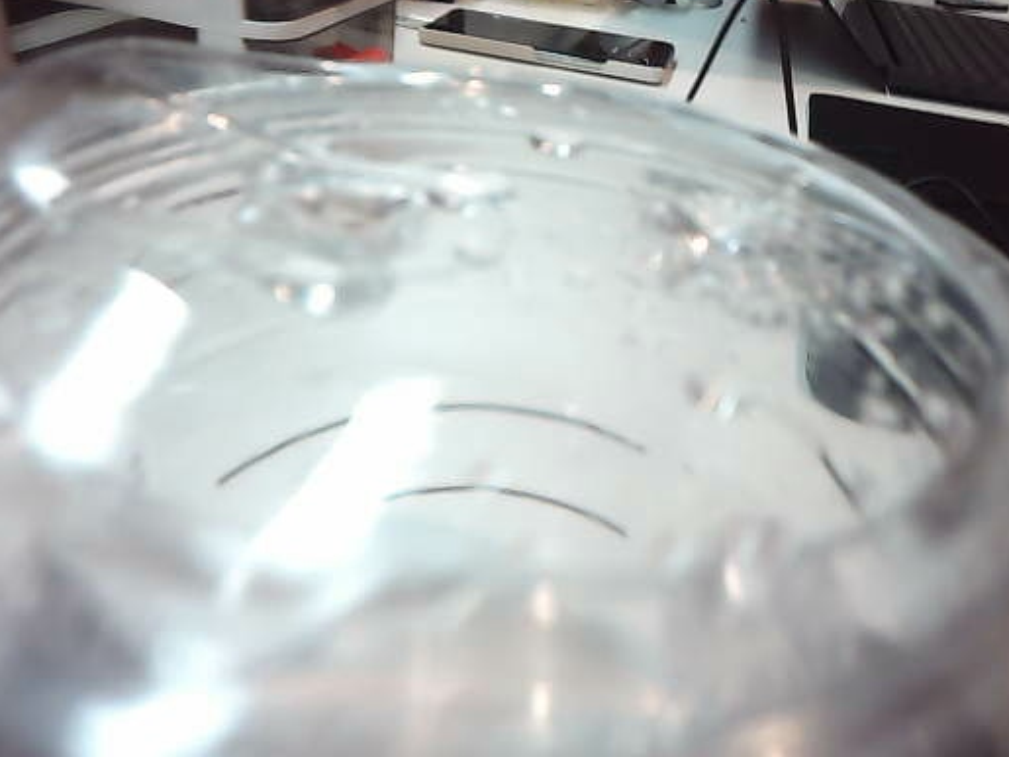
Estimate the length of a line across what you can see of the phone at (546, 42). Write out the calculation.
Real size ≈ 16.3 cm
Edge pixels: (427, 23), (673, 64)
Size in pixels = √((673 - 427)² + (64 - 23)²) = 249 px
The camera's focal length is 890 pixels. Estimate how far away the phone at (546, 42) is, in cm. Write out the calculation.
Distance = focal length · real size / size in pixels = 890 · 16.3 / 249 = 58.3 cm
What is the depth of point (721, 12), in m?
0.784
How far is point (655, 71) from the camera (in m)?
0.561
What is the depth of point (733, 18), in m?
0.717
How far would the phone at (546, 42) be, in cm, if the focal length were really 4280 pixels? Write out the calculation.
Distance = focal length · real size / size in pixels = 4280 · 16.3 / 249 = 280.2 cm
